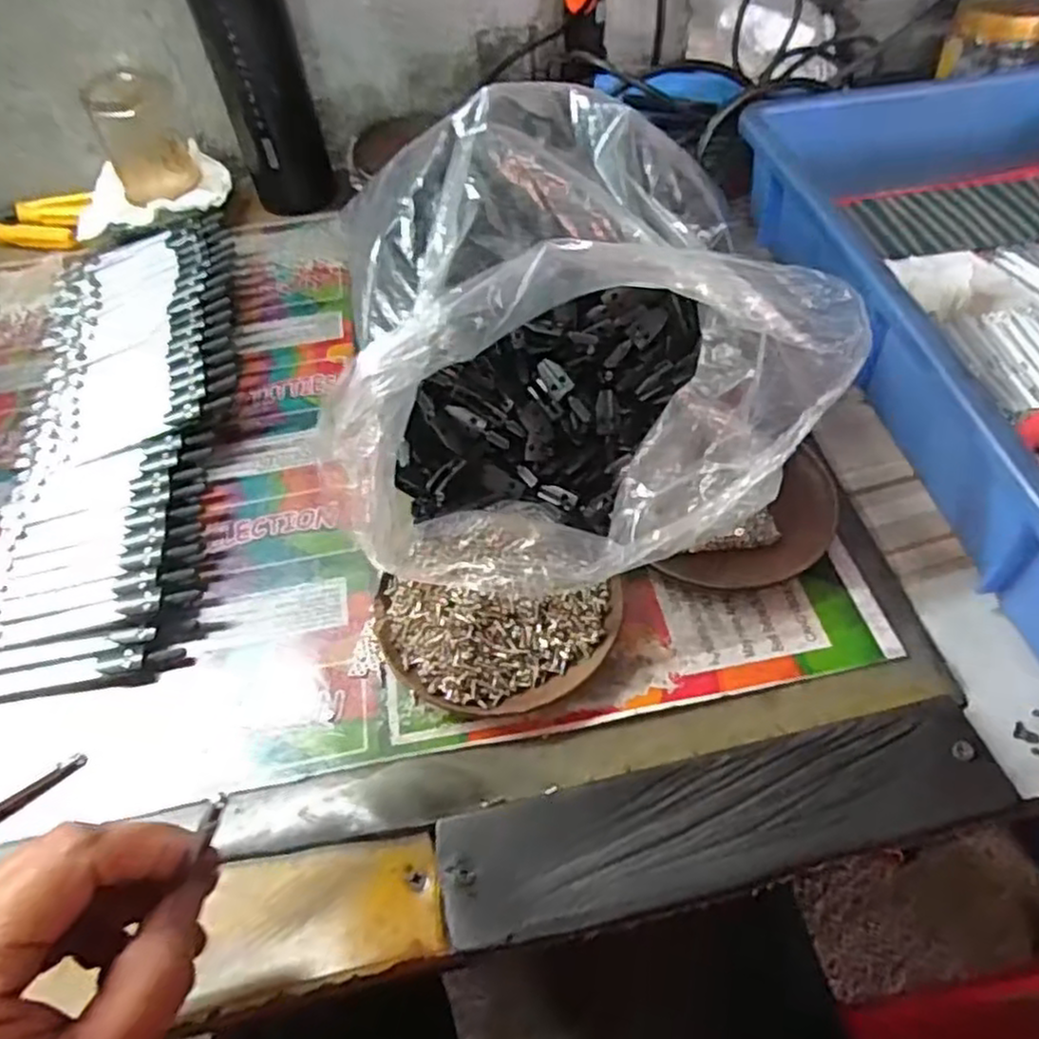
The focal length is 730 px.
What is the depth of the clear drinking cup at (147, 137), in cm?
56.5
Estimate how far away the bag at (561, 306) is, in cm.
36.2
